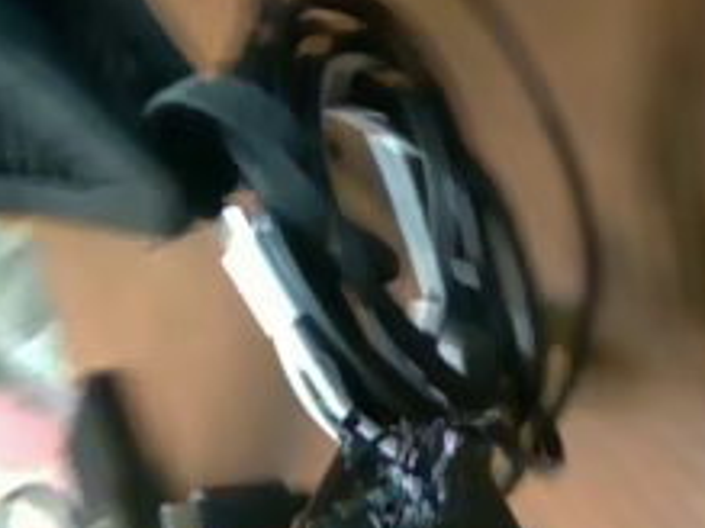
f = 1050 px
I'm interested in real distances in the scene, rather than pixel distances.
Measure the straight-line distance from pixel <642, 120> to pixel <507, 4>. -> Around 8.1 centimetres
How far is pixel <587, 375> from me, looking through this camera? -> Around 30.3 centimetres
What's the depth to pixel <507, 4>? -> Around 34.8 centimetres
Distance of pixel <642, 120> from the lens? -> Around 29.0 centimetres
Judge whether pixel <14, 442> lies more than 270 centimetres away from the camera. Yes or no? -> No
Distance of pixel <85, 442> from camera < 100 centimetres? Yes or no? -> Yes
